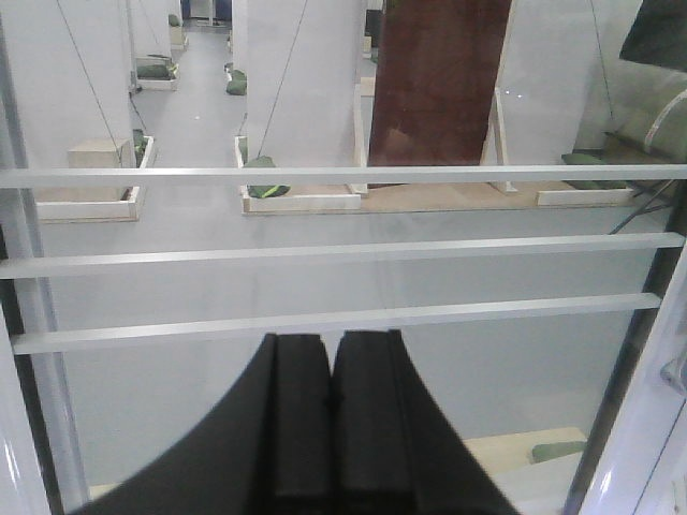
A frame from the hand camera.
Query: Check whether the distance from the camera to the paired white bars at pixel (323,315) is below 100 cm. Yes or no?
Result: yes
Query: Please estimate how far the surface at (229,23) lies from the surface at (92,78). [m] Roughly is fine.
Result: I get 0.10 m.
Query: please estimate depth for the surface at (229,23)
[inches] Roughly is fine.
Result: Its depth is about 14 in.
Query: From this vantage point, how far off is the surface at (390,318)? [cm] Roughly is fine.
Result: Roughly 46 cm.
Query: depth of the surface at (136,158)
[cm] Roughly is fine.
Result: 37 cm.
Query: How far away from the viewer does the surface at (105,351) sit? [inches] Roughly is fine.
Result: Roughly 17 in from the viewpoint.
